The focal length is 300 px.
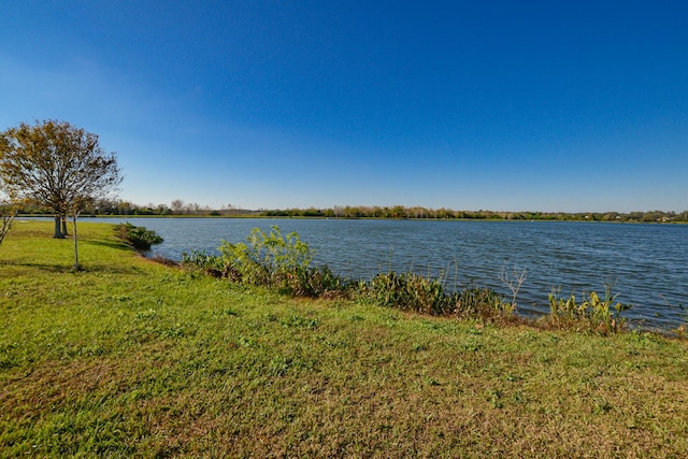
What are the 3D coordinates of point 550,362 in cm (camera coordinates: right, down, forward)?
(395, 254, 572)

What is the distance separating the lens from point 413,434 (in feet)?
11.9

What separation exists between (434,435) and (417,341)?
9.78 ft

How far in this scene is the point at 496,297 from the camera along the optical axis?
975 cm

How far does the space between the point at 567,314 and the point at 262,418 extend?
343 inches

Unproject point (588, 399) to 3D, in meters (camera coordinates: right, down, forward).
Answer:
(3.63, 2.52, 4.45)

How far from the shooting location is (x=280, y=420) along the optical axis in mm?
3787

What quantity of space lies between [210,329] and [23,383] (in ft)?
9.29

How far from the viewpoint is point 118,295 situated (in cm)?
882

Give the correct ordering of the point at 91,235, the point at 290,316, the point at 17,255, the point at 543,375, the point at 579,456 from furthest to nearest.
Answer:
the point at 91,235, the point at 17,255, the point at 290,316, the point at 543,375, the point at 579,456

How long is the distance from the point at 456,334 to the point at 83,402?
22.8 feet

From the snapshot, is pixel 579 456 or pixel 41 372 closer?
pixel 579 456

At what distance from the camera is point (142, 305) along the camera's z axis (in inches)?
316

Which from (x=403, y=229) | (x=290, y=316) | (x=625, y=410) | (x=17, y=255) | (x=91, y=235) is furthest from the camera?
(x=403, y=229)

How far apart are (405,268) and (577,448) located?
601 inches

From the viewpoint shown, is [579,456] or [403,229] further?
[403,229]

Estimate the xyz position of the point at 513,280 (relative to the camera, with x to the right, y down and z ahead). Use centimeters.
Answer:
(868, 259, 1536)

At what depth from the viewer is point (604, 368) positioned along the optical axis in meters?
5.52

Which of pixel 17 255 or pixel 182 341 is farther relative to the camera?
pixel 17 255

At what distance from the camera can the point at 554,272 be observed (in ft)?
60.9

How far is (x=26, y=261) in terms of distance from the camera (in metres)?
12.6

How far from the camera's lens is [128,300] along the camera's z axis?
27.6 ft

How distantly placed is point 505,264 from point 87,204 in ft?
79.5
